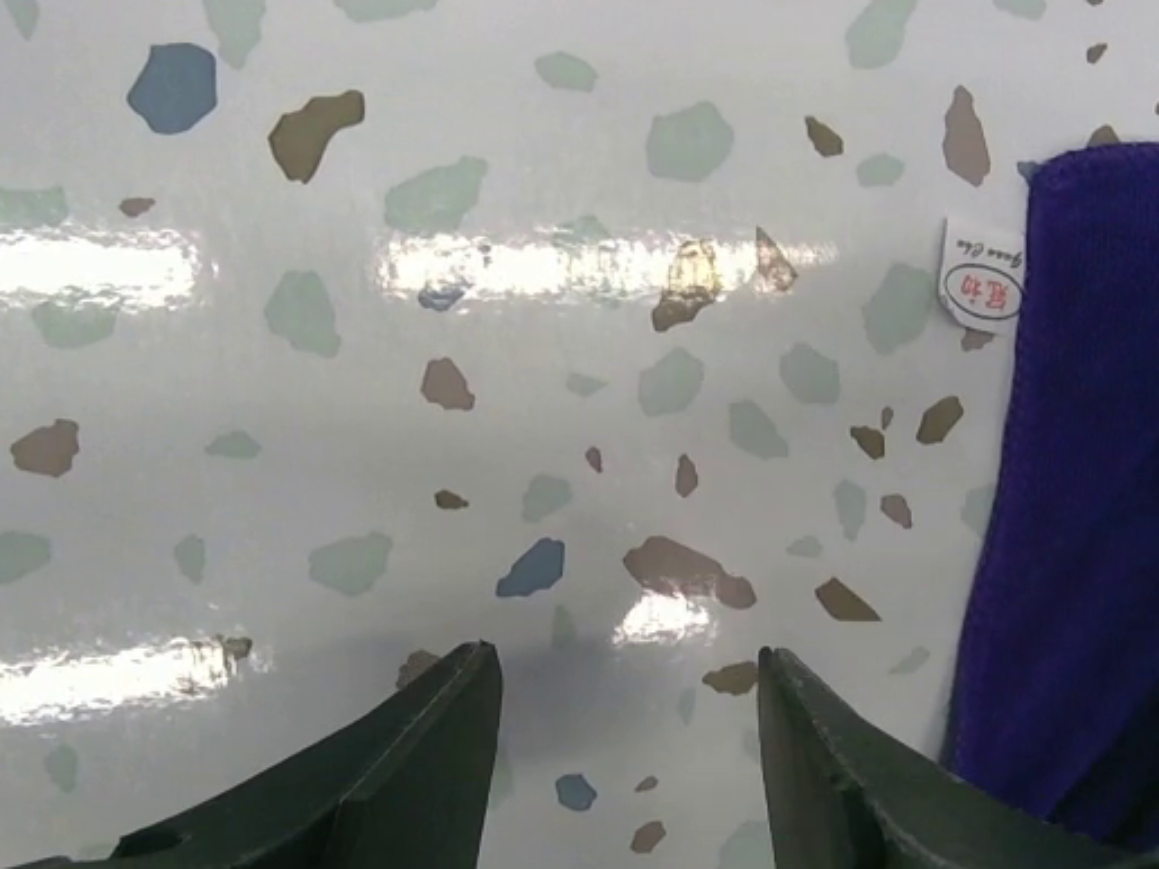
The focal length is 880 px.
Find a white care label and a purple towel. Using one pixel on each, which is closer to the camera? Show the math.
White care label: at (982, 264), depth: about 20.0 cm
Purple towel: at (1146, 701), depth: about 22.9 cm
Compare the depths: 20.0 < 22.9
Answer: white care label
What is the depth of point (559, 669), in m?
0.181
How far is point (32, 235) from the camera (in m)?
0.141
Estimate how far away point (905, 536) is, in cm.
20.4
